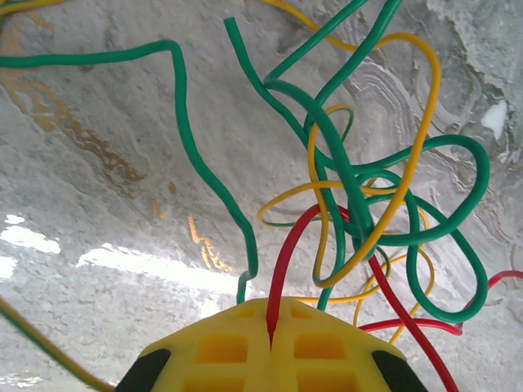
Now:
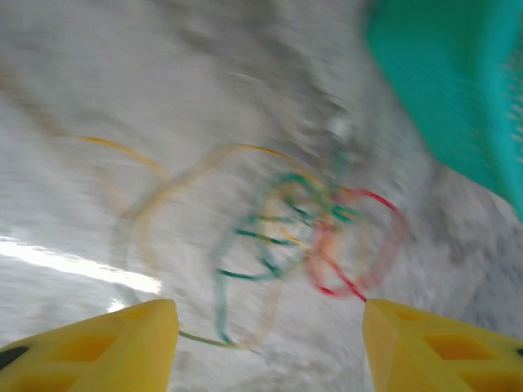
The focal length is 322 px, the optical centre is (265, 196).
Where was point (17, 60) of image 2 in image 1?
[74, 88]
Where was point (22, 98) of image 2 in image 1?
[84, 137]
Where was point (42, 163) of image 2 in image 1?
[117, 217]
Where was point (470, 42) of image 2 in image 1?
out of view
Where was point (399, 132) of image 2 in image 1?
out of view
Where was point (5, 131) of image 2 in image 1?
[69, 183]
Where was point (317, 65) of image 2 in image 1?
[466, 32]
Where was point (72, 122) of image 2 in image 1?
[147, 160]
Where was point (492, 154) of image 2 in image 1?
out of view
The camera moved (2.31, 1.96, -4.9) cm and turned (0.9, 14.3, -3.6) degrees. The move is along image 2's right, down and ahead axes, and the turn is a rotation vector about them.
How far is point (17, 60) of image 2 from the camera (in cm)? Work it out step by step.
In image 1: (74, 88)
Lens distortion: small
With the camera's turn undone = (74, 88) rotated by (-0.9, -14.3, 3.6) degrees = (-45, 55)
Shift in x = -45 - 17 = -62 px
Pixels from centre = -45 - 265 = -310 px
Depth = (focal length * move right - pixels from centre * move ahead) / shift = (322 * 2.31 - (-310) * (-4.9)) / (-62) = (743.82 - 1519) / (-62) = -775.18 / (-62) = 12.5 cm
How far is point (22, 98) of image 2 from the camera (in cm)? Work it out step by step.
In image 1: (84, 137)
Lens distortion: small
With the camera's turn undone = (84, 137) rotated by (-0.9, -14.3, 3.6) degrees = (-36, 115)
Shift in x = -36 - 22 = -58 px
Pixels from centre = -36 - 265 = -301 px
Depth = (focal length * move right - pixels from centre * move ahead) / shift = (322 * 2.31 - (-301) * (-4.9)) / (-58) = (743.82 - 1474.9) / (-58) = -731.08 / (-58) = 12.6 cm
